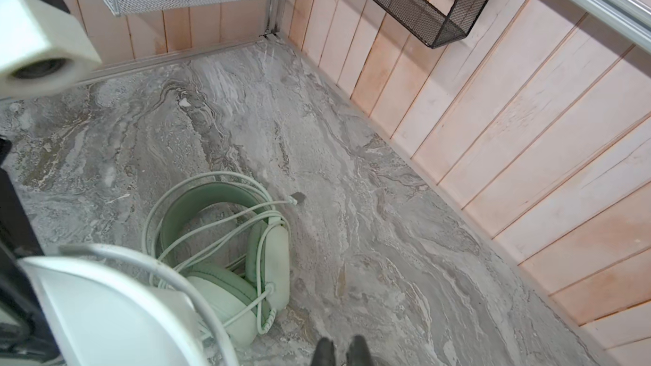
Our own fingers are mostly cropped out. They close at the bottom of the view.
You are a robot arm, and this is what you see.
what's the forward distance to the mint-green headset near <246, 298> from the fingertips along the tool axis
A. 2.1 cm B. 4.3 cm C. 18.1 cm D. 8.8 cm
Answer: C. 18.1 cm
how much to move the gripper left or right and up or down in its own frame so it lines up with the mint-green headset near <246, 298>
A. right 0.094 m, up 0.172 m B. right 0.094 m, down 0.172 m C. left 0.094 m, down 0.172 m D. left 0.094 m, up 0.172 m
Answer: C. left 0.094 m, down 0.172 m
